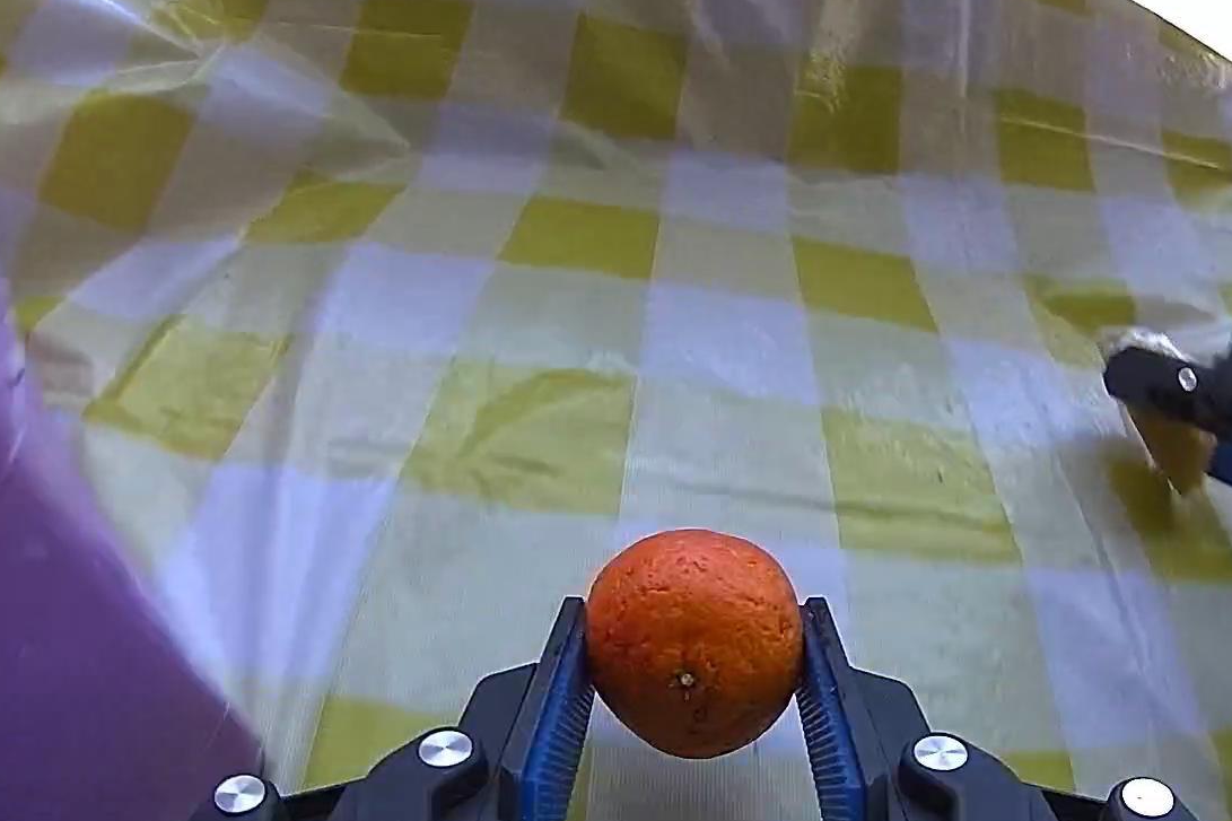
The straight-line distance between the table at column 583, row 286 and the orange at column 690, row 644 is 7 inches.
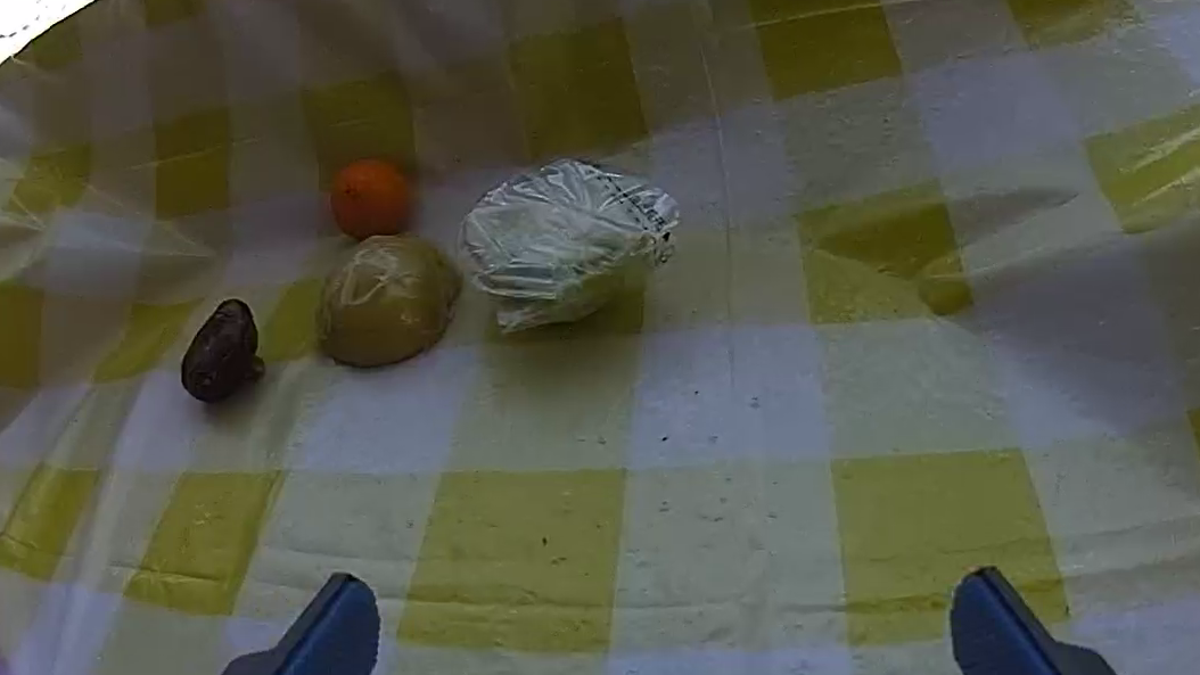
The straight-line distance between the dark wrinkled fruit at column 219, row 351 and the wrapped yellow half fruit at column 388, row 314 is 3 inches.
